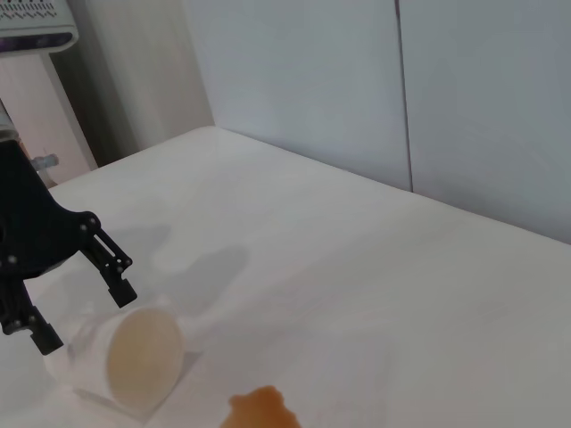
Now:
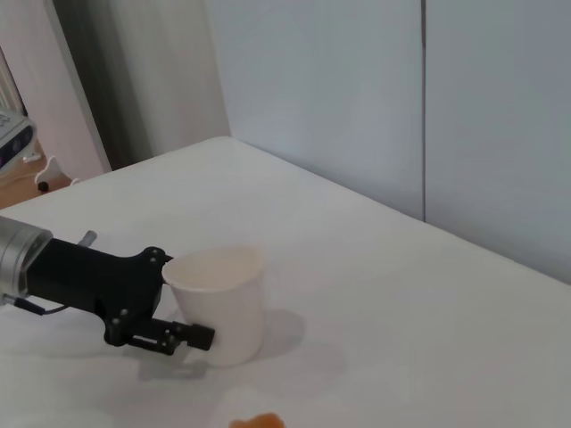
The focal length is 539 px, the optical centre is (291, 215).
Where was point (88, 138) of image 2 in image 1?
[73, 141]
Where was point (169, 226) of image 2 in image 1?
[157, 216]
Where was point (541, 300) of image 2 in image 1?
[529, 259]
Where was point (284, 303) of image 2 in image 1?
[274, 282]
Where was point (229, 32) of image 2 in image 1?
[203, 19]
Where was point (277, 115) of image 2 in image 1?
[257, 99]
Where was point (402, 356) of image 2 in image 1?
[394, 323]
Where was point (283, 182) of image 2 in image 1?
[268, 165]
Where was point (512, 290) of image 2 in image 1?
[500, 251]
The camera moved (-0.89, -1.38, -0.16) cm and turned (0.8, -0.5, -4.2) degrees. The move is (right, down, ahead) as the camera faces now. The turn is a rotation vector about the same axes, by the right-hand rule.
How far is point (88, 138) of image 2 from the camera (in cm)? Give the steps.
Match in image 1: (73, 141)
Lens distortion: small
With the camera's turn undone = (73, 141) rotated by (-0.8, 0.5, 4.2) degrees = (85, 133)
Disparity in y = 133 - 138 = -5 px, too small to triangulate
Depth ≈ 181.4 cm
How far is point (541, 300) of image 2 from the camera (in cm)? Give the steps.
Match in image 1: (529, 259)
Lens distortion: small
With the camera's turn undone = (529, 259) rotated by (-0.8, 0.5, 4.2) degrees = (531, 284)
Disparity in y = 284 - 300 = -16 px
Pixels from centre = 284 - 215 = 69 px
Depth = (focal length * move down - pixels from centre * move ahead) / disparity = (539 * (-1.38) - 69 * (-0.16)) / (-16) = (-743.82 - (-11.04)) / (-16) = -732.78 / (-16) = 45.8 cm
